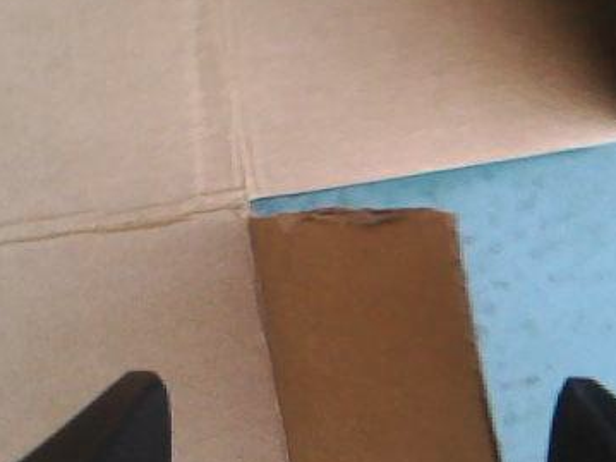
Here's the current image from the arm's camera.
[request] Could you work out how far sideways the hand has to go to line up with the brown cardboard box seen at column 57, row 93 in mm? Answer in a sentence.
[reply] To line the gripper up with the brown cardboard box, it needs to move 71 mm left.
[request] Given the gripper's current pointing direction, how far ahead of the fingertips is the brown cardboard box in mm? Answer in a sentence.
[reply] Along the tool axis, the brown cardboard box sits beyond the tool tip by 94 mm.
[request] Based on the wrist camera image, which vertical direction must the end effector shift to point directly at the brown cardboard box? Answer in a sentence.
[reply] For the jaws to point directly at the brown cardboard box, the camera frame direction is up.
